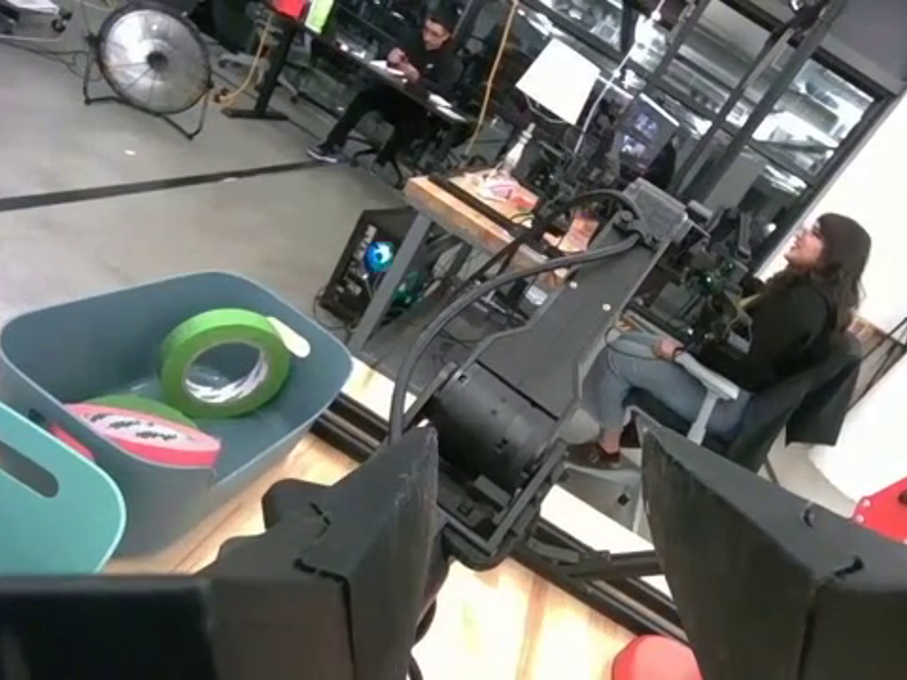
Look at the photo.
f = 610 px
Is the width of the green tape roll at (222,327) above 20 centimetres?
Nope.
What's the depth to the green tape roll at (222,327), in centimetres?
Approx. 55.9 centimetres.
